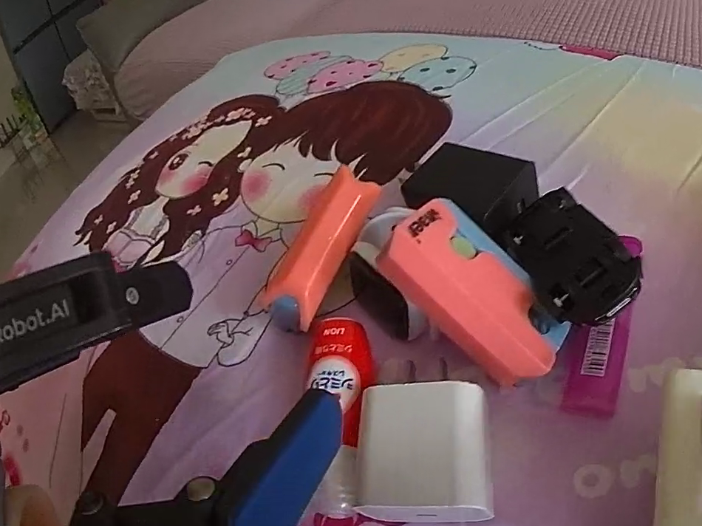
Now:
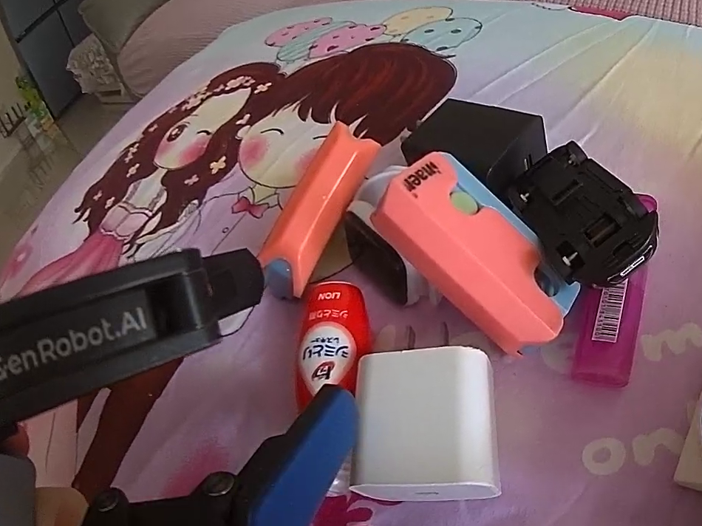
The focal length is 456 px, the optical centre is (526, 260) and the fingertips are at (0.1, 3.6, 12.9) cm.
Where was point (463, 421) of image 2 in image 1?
[460, 448]
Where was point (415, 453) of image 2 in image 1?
[415, 478]
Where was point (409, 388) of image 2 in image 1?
[409, 418]
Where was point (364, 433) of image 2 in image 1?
[368, 458]
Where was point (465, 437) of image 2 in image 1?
[461, 464]
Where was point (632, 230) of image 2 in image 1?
[618, 273]
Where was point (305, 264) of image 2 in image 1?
[312, 301]
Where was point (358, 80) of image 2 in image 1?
[357, 118]
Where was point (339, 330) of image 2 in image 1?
[344, 364]
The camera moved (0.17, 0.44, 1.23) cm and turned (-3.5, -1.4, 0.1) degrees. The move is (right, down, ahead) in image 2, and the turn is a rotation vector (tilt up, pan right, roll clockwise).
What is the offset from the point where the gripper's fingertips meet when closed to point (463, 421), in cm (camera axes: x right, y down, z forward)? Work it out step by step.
Match in image 1: (460, 448)
Lens distortion: too large to triangulate
Depth ~ 11.7 cm
Right of the camera ~ -1.7 cm
Down from the camera ~ 4.3 cm
Offset = (right, down, depth) - fingertips = (-1.7, 4.3, 11.7) - (0.1, 3.6, 12.9) = (-1.8, 0.7, -1.2) cm
Would the fingertips close on that exact spot? yes
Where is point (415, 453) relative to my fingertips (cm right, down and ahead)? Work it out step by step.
Match in image 1: (415, 478)
Lens distortion: too large to triangulate
Depth ~ 11.1 cm
Right of the camera ~ -3.0 cm
Down from the camera ~ 5.1 cm
Offset = (right, down, depth) - fingertips = (-3.0, 5.1, 11.1) - (0.1, 3.6, 12.9) = (-3.1, 1.5, -1.8) cm
Would the fingertips close on that exact spot? maybe
